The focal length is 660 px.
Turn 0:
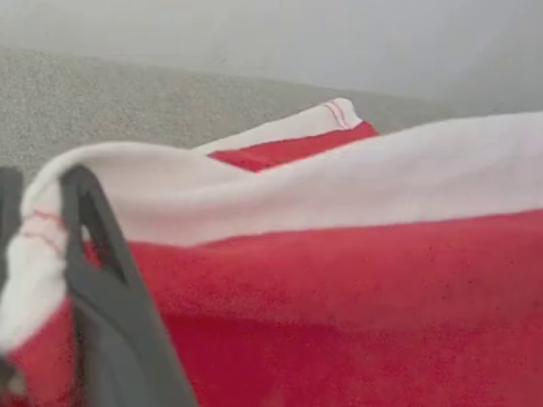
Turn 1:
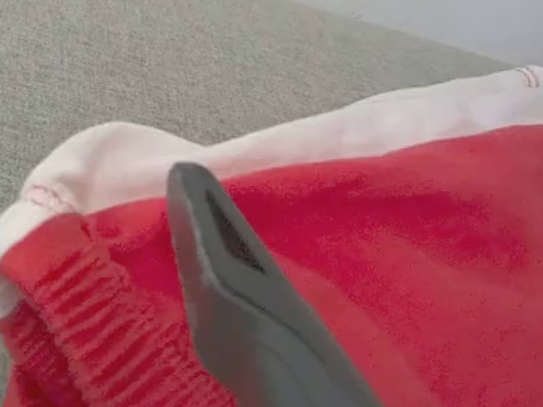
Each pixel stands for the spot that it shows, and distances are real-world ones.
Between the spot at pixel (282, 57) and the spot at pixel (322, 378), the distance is 20.5cm.
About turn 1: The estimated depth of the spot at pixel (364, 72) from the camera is 28.9cm.
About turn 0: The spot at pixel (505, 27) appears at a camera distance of 59.9cm.
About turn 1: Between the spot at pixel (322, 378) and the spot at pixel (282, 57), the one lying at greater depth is the spot at pixel (282, 57).
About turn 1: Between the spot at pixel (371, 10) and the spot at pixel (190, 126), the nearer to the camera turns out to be the spot at pixel (190, 126).
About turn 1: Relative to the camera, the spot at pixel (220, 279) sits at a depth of 8.4cm.
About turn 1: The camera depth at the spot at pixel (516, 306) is 19.6cm.
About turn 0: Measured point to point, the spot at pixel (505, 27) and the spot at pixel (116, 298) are 58.3cm apart.
